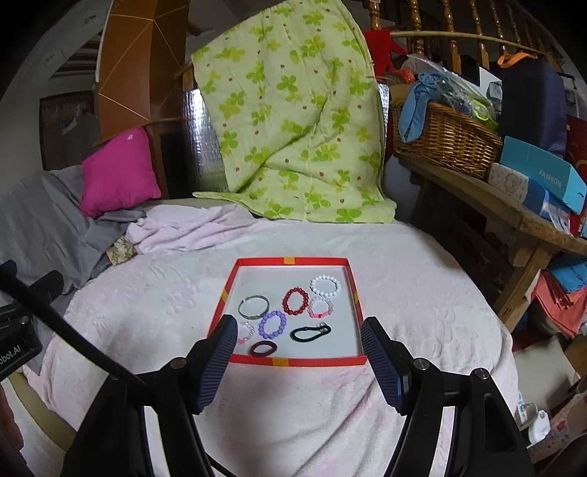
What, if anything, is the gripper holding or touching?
Nothing; its jaws are empty.
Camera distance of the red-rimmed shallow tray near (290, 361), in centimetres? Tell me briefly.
Estimated at 32.1 centimetres.
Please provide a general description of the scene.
The photo shows a cluttered room with a surface covered in pale fabric, on which a shallow tray of bracelet-like loops has been placed. A bright pink cushion and grey fabric lie to the left, and a green-patterned cloth hangs at the back. To the right, a wooden table holds a wicker basket, boxes and assorted belongings, while black gripper parts occupy the foreground.
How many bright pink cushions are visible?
There is one bright pink cushion visible.
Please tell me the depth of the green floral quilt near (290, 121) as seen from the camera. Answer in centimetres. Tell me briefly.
About 83.5 centimetres.
